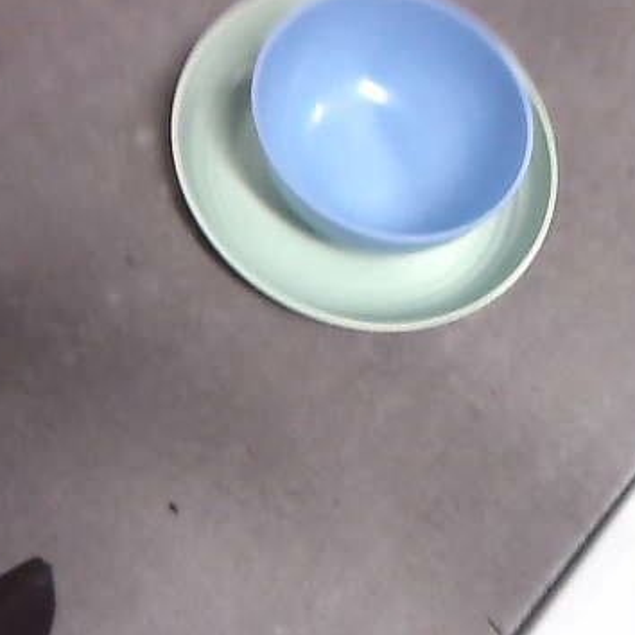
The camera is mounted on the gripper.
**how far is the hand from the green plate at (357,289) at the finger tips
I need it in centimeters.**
Roughly 30 cm.

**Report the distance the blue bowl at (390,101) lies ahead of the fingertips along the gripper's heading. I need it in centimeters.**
I'd say 36 cm.

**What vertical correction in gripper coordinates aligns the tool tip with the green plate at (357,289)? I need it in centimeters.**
Shift 3 cm down.

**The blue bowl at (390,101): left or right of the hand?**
Confirmed: right.

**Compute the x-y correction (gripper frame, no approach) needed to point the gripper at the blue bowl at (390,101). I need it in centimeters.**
Move 2 cm right and 6 cm up.

